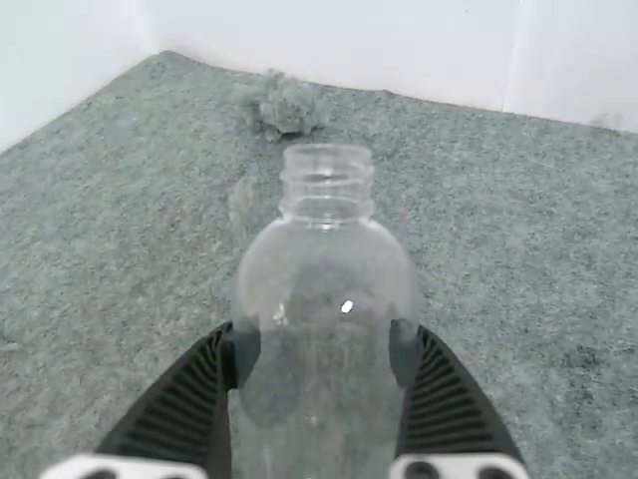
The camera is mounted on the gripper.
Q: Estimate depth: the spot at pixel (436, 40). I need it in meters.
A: Roughly 0.303 m.
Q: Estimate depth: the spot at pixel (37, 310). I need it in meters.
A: Roughly 0.256 m.
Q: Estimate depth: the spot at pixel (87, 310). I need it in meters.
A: Roughly 0.250 m.
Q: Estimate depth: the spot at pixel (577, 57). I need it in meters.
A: Roughly 0.266 m.
